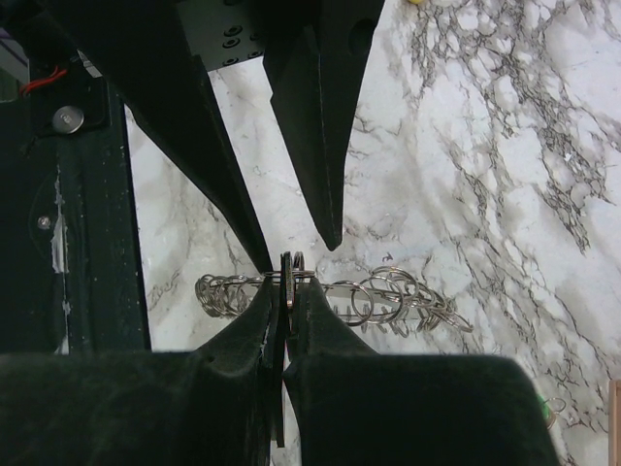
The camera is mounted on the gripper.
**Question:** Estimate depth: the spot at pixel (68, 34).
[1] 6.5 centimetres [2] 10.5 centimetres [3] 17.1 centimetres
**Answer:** [1] 6.5 centimetres

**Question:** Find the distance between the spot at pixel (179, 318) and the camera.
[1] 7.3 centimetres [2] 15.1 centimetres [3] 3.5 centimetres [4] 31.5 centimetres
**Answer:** [4] 31.5 centimetres

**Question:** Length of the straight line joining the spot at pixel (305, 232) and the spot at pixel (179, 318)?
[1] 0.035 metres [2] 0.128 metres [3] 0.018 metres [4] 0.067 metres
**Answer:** [2] 0.128 metres

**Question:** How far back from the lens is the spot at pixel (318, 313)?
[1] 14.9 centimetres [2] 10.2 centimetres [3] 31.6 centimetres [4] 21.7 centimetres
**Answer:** [2] 10.2 centimetres

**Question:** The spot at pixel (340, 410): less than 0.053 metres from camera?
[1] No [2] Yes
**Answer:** [2] Yes

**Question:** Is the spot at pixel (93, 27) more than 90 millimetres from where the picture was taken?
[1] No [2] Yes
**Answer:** [1] No

